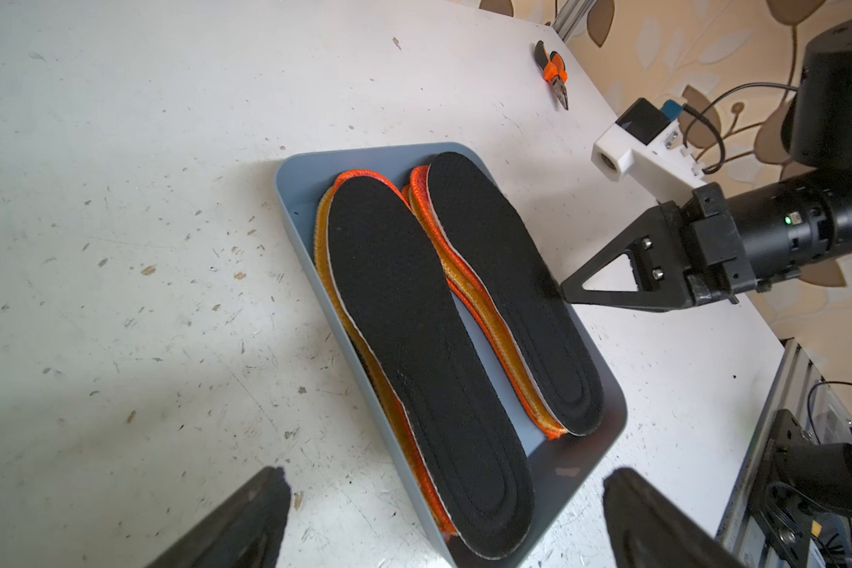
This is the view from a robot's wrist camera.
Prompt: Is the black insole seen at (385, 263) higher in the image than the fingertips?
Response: Yes.

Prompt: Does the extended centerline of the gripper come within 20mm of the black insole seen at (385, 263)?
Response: no

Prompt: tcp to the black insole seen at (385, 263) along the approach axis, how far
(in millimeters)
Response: Along where the gripper points, the separation between its tips and the black insole seen at (385, 263) is 145mm.

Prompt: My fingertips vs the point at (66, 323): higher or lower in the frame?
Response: The fingertips are lower in the frame.

